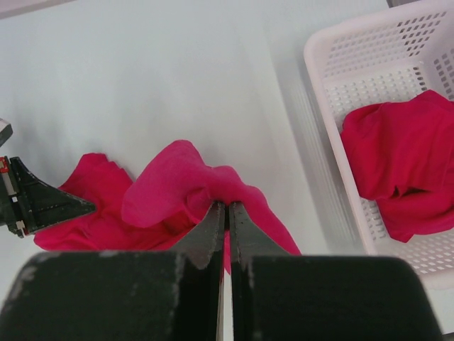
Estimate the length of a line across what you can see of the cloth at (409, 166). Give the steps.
Physical span ≈ 18.9 cm
Opposite edges: (393, 103), (426, 233)
Span in pixels = √((426 - 393)² + (233 - 103)²) = 134 px
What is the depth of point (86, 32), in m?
0.506
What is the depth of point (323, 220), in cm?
43.5
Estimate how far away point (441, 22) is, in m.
0.395
